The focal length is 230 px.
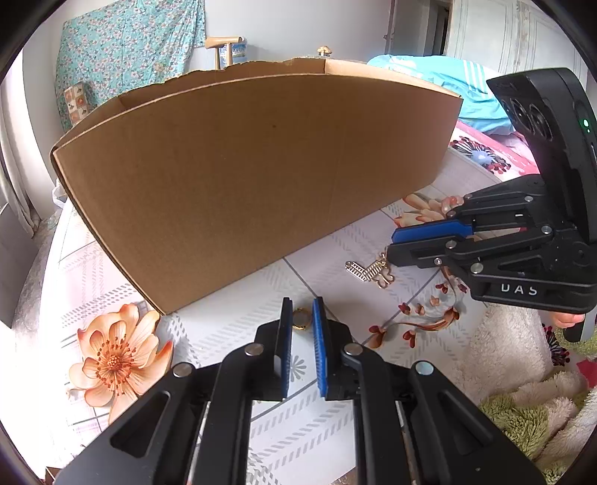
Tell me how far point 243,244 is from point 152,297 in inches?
2.23

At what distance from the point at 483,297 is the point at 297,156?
106 millimetres

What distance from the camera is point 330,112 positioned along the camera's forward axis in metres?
0.085

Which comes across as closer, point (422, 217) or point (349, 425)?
point (349, 425)

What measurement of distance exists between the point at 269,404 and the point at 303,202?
0.103 m

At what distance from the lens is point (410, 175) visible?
17.1 centimetres

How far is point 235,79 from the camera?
203 mm

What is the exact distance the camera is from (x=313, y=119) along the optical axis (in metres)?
0.083

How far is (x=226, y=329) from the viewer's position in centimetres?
11.4

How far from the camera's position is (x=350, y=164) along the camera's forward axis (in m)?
0.118

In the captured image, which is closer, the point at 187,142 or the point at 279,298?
the point at 187,142

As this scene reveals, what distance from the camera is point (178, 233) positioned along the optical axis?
0.280ft

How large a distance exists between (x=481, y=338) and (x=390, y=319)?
0.233ft

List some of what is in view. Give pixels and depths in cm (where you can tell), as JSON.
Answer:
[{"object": "big open cardboard box", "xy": [238, 175], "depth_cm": 8.4}, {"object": "gold ring", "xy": [301, 319]}]

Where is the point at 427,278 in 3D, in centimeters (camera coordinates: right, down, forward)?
(8.8, 1.8, 13.9)

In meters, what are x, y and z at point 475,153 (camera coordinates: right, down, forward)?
(0.284, -0.157, 0.263)

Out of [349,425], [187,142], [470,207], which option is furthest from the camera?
[470,207]

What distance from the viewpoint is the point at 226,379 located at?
0.202 feet
